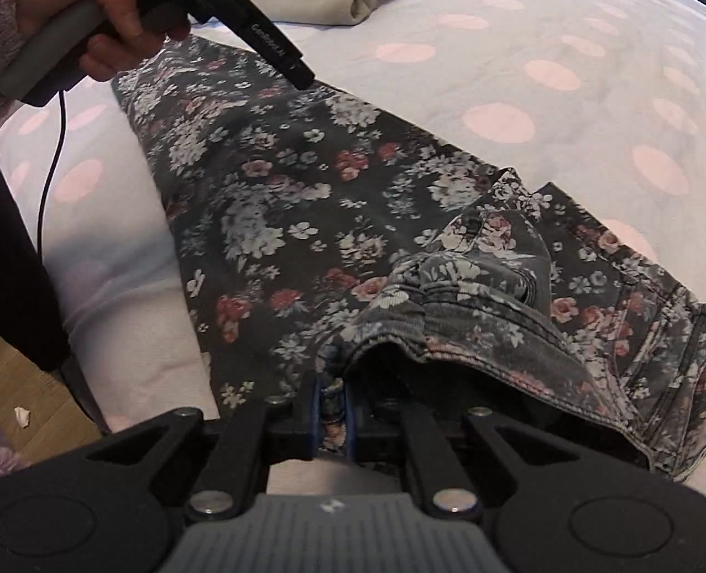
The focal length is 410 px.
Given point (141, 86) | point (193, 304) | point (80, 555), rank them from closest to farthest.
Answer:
point (80, 555)
point (193, 304)
point (141, 86)

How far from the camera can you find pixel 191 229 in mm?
301

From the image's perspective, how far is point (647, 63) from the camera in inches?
17.71

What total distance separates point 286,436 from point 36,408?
4.348ft

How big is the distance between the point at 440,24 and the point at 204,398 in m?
0.576

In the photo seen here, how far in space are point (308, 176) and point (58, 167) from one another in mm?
388

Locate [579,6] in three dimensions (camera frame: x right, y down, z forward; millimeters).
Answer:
(447, -540, 573)

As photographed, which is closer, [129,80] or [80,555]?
[80,555]

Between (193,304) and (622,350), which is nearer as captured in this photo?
(622,350)

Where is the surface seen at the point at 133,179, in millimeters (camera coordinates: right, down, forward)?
(-232, -114, 383)

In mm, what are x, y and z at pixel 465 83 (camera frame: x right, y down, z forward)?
(129, -228, 413)

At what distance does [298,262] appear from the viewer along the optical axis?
0.266m

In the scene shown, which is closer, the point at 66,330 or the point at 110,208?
the point at 66,330

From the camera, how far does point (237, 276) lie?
26.8cm

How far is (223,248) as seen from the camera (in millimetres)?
283

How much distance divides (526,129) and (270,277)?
28.9 centimetres

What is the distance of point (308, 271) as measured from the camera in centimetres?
26.1

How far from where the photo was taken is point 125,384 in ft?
0.847

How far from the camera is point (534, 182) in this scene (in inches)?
12.81

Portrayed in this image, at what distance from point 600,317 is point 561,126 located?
0.771 ft

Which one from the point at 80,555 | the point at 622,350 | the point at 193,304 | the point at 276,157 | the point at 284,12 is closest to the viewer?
the point at 80,555

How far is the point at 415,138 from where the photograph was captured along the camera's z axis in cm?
33.2

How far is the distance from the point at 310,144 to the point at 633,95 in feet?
1.390
